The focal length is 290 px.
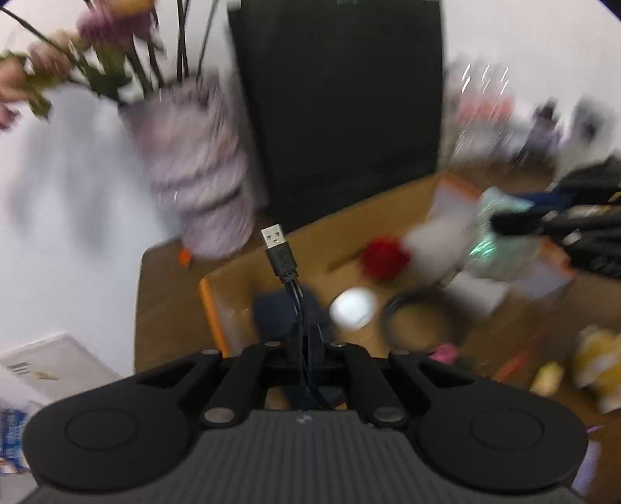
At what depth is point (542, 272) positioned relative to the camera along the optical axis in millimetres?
241

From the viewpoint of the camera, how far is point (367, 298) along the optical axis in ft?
0.961

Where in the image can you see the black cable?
(280,256)

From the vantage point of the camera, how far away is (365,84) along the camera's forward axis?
0.293 metres

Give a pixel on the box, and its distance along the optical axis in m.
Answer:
[210,295], 0.267 m

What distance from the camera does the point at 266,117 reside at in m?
0.293

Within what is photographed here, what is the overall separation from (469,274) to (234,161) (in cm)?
29.5

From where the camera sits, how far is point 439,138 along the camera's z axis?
36.0 centimetres

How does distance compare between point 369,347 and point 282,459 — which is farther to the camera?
point 369,347

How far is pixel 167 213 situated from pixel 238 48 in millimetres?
287

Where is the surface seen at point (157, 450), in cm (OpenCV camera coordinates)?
(-2.9, 3.8, 4.2)

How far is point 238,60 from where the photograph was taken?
0.277m

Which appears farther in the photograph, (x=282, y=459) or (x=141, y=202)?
(x=141, y=202)

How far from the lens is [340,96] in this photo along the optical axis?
0.977 ft

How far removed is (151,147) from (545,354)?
18.56 inches

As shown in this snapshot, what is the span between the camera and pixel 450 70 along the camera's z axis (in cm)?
39.9

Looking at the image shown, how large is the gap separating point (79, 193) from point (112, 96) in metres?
0.233

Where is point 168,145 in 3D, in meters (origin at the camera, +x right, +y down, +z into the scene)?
(-0.142, -0.117, 0.259)
